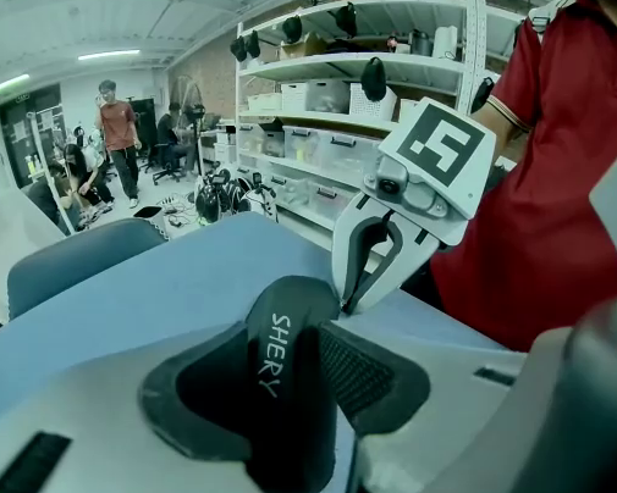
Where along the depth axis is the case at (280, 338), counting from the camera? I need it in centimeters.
The depth is 10cm.
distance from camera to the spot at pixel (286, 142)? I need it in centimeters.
Somewhere near 153cm.
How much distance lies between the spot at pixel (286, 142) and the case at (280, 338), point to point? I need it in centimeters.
~176cm
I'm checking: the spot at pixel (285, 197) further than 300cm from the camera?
No.
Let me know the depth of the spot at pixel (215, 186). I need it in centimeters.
144cm from the camera.
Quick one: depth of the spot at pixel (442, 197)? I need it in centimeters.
It's roughly 13cm from the lens.
